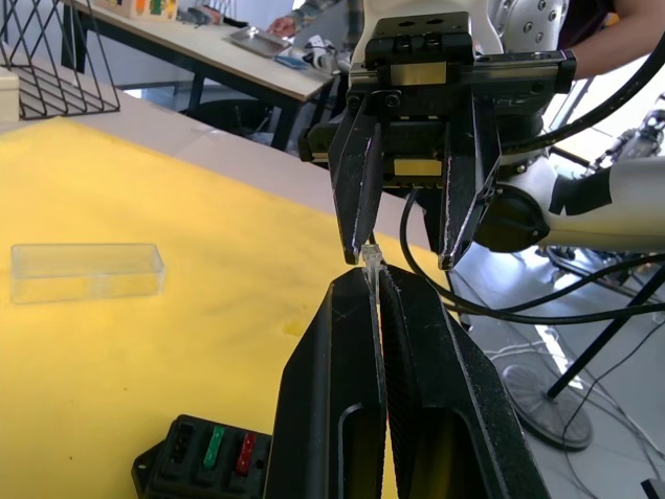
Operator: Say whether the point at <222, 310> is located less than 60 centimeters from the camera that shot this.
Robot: yep
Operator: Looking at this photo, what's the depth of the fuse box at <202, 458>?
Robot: ~19.1 centimeters
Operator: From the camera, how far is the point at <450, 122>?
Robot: ~14.1 centimeters
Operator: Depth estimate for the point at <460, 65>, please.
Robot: ~13.7 centimeters
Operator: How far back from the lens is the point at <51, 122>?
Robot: ~47.9 centimeters
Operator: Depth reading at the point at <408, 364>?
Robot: ~6.4 centimeters
